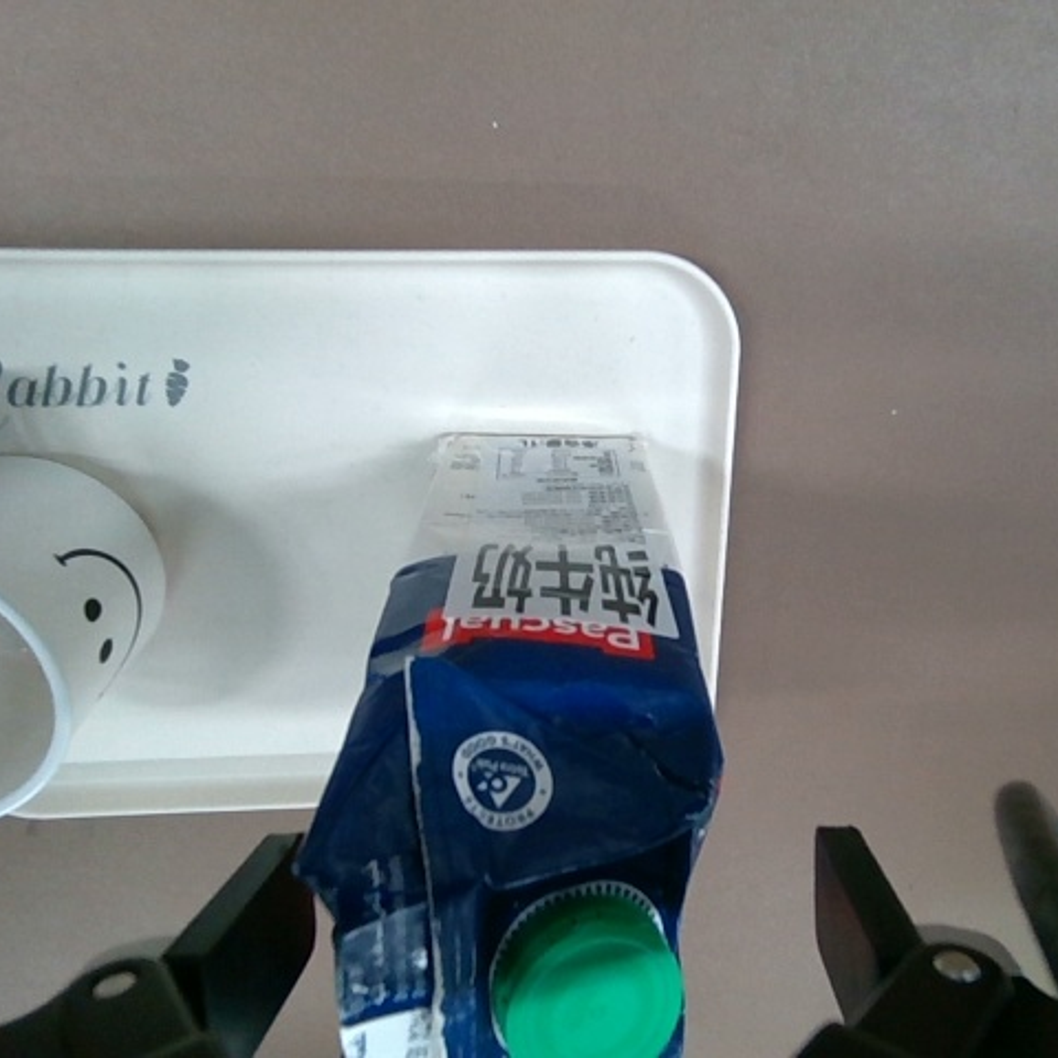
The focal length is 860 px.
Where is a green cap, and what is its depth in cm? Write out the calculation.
Position in the image: (587, 981)
Edge pixels: (492, 969), (679, 969)
Apparent span = 679 - 492 = 187 px
True span ~ 2.8 cm
Depth = focal length * true span / apparent span = 860 * 2.8 / 187 = 12.9 cm
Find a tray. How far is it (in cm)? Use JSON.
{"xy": [265, 397], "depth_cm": 29.6}
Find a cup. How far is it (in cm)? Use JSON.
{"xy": [34, 567], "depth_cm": 24.2}
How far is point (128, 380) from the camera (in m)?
0.289
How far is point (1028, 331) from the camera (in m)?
0.317
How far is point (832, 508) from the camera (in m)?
0.338
